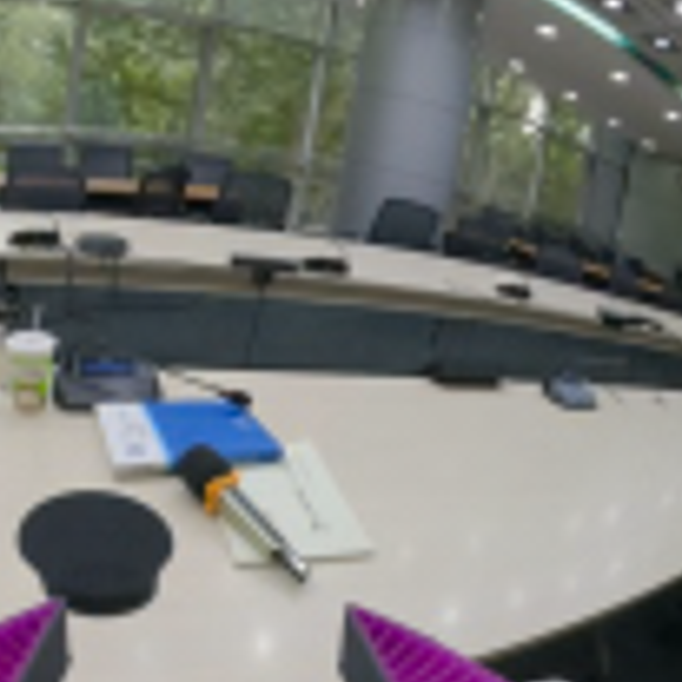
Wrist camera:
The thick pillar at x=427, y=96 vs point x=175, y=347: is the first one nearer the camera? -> No.
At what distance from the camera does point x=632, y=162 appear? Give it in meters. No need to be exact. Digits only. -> 8.91
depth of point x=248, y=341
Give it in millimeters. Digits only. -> 2639
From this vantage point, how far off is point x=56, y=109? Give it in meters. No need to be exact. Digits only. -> 4.80
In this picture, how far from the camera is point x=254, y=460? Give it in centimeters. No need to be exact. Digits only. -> 95
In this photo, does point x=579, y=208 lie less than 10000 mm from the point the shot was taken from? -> Yes.
